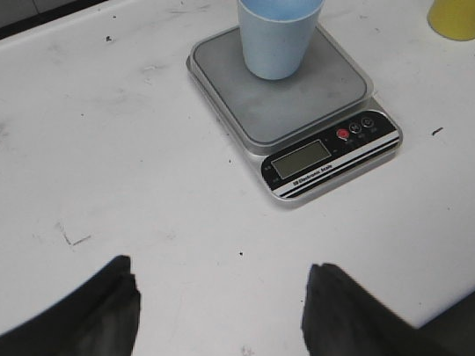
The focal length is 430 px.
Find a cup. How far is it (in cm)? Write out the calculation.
Position in the image: (276, 26)
Edge pixels: (241, 39), (310, 39)
Apparent size = 310 - 241 = 69 px
Actual size ~ 6.1 cm
Distance = focal length * actual size / apparent size = 430 * 6.1 / 69 = 38.0 cm
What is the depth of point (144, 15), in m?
0.519
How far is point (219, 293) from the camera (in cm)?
36.6
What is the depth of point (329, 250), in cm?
38.3
